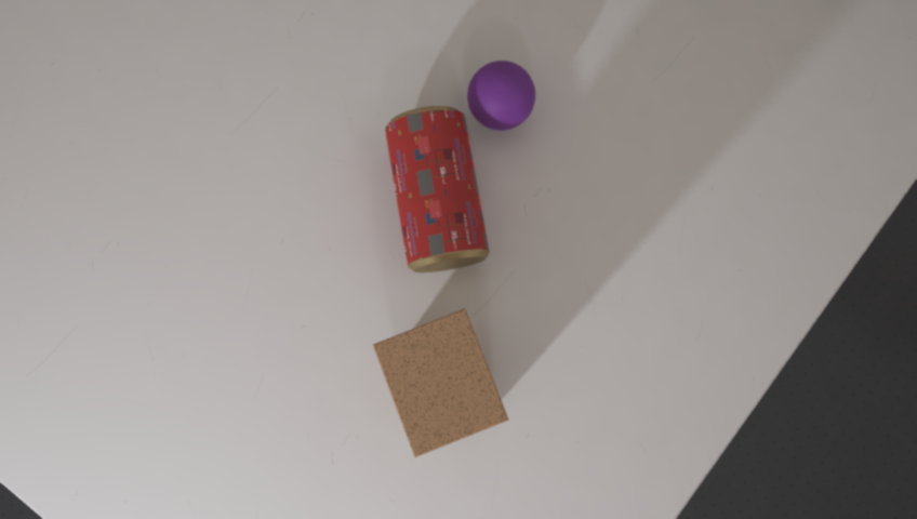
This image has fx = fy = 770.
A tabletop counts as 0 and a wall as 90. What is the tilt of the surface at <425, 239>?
27°
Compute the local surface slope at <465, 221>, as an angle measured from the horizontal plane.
33°
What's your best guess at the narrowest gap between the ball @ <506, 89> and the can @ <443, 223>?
8 millimeters
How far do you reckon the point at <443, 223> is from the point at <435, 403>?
170 millimeters
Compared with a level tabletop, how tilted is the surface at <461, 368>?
0°
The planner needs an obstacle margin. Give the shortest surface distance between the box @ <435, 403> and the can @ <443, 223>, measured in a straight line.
47 millimeters
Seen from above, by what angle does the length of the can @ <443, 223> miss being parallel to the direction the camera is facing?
9°
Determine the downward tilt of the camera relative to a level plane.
82°
